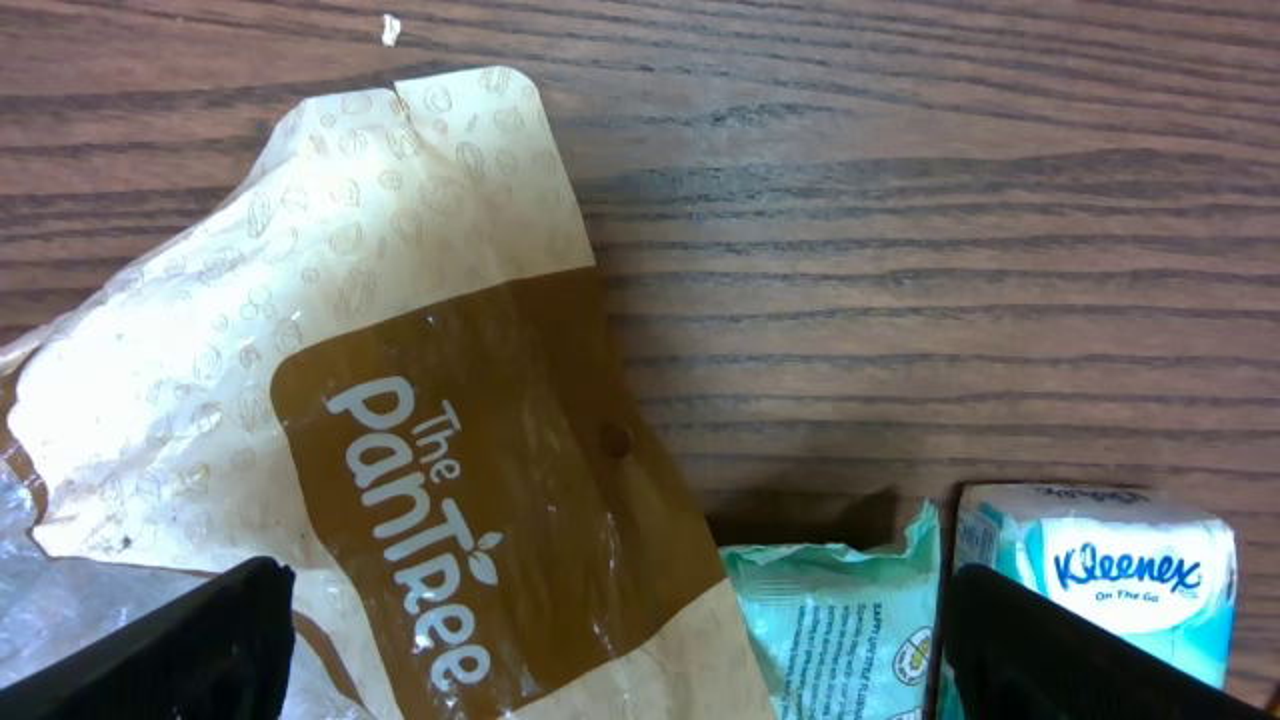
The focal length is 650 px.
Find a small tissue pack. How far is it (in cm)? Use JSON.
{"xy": [1123, 553], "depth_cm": 13.6}
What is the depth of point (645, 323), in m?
0.152
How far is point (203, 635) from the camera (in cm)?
7.5
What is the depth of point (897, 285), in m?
0.152
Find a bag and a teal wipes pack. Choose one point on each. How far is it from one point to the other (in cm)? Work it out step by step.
Bag: at (327, 399), depth: about 10.7 cm
Teal wipes pack: at (837, 603), depth: about 13.0 cm
Difference across the image: about 10.1 cm
Depth difference = 13.0 - 10.7 = 2.3 cm
Total distance = sqrt(difference across the image^2 + depth difference^2) = sqrt(10.1^2 + 2.3^2) = 10.4 cm
